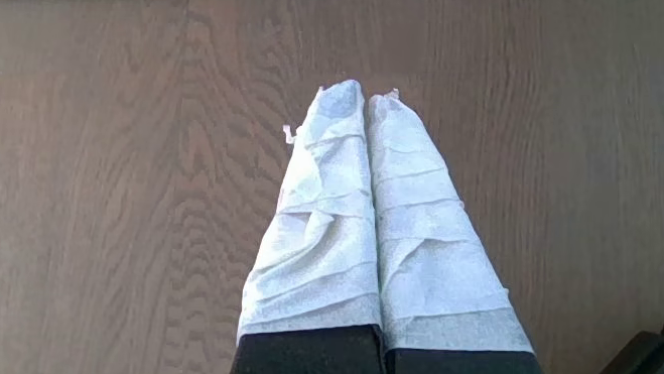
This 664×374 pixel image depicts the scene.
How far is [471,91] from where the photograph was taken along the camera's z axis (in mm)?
713

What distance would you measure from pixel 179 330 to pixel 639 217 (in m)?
0.49

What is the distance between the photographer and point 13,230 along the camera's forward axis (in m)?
0.68

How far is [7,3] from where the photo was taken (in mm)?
715

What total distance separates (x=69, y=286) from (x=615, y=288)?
0.56 metres

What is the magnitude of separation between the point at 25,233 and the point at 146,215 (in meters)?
0.13

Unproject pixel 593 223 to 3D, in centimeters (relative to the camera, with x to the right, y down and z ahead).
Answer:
(26.8, 3.6, 69.5)

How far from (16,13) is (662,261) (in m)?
0.74

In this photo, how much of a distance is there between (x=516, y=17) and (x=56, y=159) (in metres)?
0.53

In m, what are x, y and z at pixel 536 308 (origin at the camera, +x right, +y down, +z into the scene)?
(0.204, 0.121, 0.682)

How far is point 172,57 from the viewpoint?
2.332 feet

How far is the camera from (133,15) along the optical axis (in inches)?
28.20

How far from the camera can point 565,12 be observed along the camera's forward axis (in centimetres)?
72.7

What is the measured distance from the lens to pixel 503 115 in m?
0.71

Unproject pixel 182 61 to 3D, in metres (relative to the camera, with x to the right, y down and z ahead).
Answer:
(-0.166, -0.138, 0.710)

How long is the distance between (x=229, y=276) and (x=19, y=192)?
0.24 metres

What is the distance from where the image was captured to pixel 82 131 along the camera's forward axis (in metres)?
0.70

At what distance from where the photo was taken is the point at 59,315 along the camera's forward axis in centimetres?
67.1
